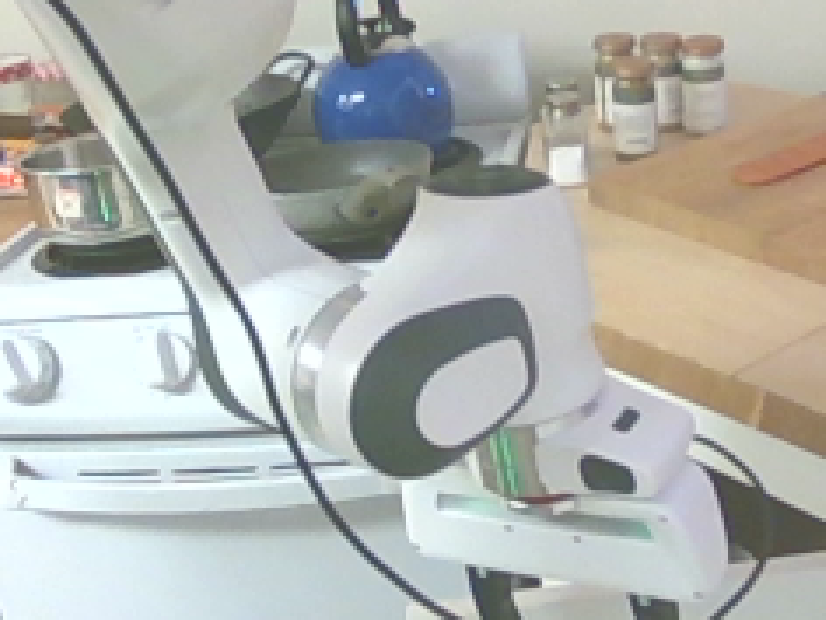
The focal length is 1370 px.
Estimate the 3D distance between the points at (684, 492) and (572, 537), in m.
0.083
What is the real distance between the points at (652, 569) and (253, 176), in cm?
31.0
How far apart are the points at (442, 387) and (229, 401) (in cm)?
15.0
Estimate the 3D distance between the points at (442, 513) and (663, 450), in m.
0.167
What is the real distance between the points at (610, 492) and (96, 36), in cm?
36.8
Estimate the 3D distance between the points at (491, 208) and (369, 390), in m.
0.114
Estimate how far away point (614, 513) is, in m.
0.772
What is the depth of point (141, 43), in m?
0.534
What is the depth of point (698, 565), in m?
0.754
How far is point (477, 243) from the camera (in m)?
0.687
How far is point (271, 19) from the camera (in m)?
0.560
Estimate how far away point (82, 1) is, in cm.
52.4
